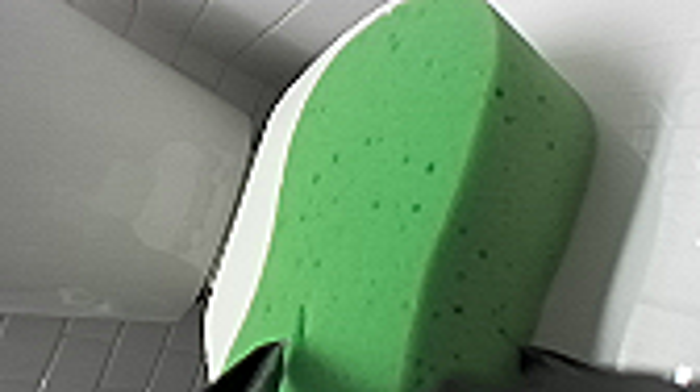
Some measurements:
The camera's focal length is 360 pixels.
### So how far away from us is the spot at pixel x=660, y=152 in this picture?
Roughly 10.0 centimetres from the viewpoint.

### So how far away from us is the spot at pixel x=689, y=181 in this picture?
Roughly 9.3 centimetres from the viewpoint.

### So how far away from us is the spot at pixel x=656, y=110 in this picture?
Roughly 10.4 centimetres from the viewpoint.

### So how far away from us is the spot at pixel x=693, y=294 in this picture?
Roughly 8.6 centimetres from the viewpoint.

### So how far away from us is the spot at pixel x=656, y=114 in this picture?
Roughly 10.4 centimetres from the viewpoint.

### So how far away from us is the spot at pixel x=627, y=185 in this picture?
Roughly 10.5 centimetres from the viewpoint.

